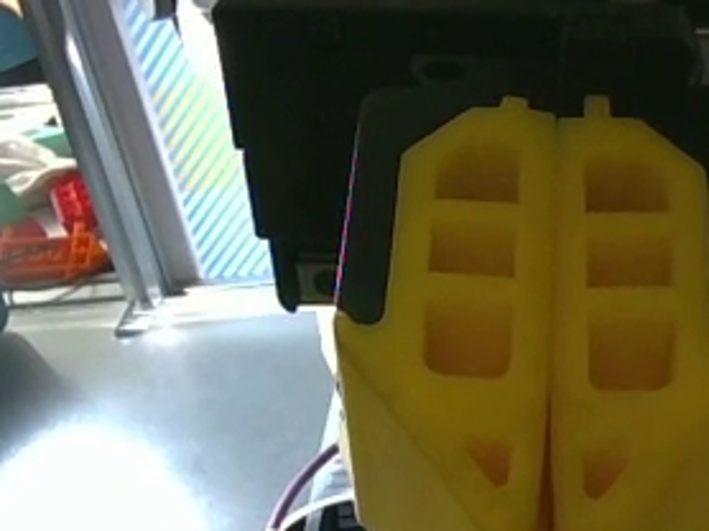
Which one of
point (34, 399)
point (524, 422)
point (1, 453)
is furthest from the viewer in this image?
point (34, 399)

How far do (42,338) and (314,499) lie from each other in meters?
0.310

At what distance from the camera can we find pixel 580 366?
0.357 ft

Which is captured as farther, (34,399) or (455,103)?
(34,399)

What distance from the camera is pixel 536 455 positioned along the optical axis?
0.104m

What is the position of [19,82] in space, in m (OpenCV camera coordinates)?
(-0.377, -0.205, 1.234)

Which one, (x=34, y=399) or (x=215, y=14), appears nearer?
(x=215, y=14)

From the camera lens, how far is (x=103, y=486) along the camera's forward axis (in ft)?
2.025

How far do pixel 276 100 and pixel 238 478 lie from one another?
0.470 metres

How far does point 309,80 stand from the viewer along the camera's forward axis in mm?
158

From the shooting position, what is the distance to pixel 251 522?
1.853 feet

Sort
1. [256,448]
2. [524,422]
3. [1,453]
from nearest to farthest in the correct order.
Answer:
[524,422]
[256,448]
[1,453]

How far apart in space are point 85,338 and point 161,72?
20.2 centimetres

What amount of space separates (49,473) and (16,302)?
9.68 inches

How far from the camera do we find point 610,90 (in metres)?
0.133

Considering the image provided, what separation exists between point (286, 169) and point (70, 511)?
0.489 meters

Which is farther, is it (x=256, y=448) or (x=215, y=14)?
(x=256, y=448)

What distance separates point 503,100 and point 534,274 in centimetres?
2.7

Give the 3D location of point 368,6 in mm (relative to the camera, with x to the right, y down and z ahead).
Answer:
(3, -37, 150)

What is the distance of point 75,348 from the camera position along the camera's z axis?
0.766 metres

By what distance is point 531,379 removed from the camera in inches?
4.28

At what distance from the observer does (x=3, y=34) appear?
114.2cm

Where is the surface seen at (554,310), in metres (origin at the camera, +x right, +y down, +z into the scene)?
(0.023, 0.005, 0.114)
